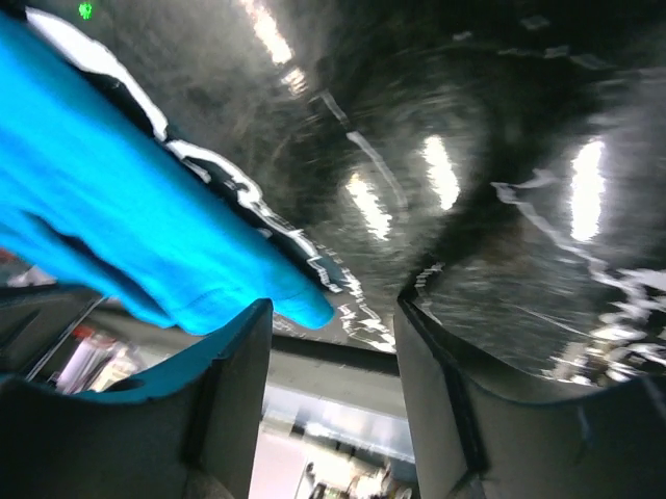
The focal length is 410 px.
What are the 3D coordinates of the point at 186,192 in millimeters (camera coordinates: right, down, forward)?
(-43, -18, 117)

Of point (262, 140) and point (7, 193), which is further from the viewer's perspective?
point (7, 193)

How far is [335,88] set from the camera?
76 millimetres

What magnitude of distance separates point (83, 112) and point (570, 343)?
157 millimetres

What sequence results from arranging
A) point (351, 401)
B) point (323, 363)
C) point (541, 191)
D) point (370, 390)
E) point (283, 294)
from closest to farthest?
point (541, 191) < point (283, 294) < point (323, 363) < point (370, 390) < point (351, 401)

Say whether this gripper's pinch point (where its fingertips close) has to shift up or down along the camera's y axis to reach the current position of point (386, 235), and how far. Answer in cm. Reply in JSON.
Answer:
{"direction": "up", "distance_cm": 2.4}

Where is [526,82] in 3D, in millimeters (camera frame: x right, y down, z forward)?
(29, -27, 63)

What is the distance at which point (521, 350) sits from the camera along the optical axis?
152mm

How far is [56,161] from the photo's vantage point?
13.0 centimetres

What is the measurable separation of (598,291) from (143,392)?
10.7cm

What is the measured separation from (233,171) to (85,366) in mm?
847

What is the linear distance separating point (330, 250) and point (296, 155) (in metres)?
0.042

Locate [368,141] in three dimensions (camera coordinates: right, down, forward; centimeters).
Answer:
(0.7, -2.3, 8.5)

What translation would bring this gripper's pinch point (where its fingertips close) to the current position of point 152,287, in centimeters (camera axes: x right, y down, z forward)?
(-8.5, -0.4, 4.1)

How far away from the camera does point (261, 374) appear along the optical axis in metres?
0.126

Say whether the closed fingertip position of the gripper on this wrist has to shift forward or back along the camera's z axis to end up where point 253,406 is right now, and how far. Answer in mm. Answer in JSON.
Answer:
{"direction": "back", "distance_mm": 35}

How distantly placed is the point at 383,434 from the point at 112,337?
0.354 meters

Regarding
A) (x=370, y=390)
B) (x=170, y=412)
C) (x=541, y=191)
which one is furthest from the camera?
(x=370, y=390)

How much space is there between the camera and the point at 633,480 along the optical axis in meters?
0.036

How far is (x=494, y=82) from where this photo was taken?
2.54 inches

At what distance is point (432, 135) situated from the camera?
78 mm

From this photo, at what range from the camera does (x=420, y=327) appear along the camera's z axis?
0.366 ft

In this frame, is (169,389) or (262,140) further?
(262,140)

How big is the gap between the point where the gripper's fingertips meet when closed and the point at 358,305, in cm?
1.8

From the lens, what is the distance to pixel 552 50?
0.057 m

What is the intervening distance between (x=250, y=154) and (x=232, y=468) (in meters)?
0.075

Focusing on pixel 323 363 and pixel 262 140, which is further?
pixel 323 363
